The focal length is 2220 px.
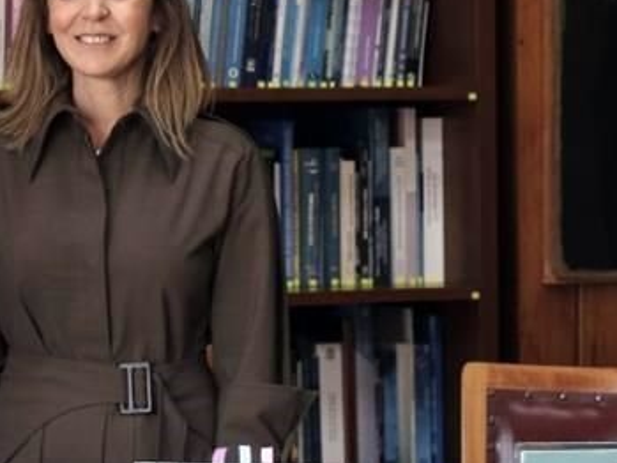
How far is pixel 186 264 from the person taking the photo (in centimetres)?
289

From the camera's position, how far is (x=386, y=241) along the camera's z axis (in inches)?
164

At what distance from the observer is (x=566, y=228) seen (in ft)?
13.7

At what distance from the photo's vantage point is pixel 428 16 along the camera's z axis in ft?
13.9

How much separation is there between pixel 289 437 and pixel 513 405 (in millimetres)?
381

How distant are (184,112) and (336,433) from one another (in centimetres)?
135

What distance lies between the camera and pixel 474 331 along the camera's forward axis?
4168mm

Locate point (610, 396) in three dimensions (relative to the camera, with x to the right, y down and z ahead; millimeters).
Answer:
(419, 230, 3143)

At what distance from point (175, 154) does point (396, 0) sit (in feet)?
4.45

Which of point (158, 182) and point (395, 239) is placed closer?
point (158, 182)

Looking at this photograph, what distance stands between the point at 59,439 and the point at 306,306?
53.9 inches

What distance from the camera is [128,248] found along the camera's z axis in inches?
113

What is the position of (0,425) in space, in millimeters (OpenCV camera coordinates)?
(-408, 258, 2928)

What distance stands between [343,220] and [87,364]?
131 cm

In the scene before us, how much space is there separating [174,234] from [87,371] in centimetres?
21

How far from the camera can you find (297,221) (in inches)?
161

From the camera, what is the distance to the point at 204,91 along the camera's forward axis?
2951 mm

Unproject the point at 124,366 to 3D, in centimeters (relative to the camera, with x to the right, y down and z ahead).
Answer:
(-24, 18, 288)

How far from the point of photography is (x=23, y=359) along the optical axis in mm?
2935

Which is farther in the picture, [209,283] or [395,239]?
[395,239]
